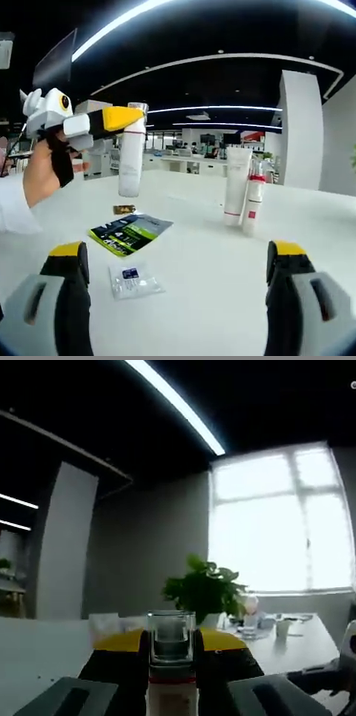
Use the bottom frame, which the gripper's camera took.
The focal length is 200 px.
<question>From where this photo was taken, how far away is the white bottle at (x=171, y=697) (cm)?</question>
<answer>Approximately 8.4 cm.</answer>
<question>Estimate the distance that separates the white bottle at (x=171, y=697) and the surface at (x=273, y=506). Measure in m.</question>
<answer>Estimated: 2.349 m.</answer>
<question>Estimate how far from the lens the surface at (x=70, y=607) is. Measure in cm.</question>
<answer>About 248.3 cm.</answer>
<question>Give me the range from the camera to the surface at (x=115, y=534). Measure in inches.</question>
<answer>Approximately 127.4 in.</answer>
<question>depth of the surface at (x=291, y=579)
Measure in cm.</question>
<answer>185.5 cm from the camera.</answer>
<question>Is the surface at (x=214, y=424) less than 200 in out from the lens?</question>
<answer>yes</answer>
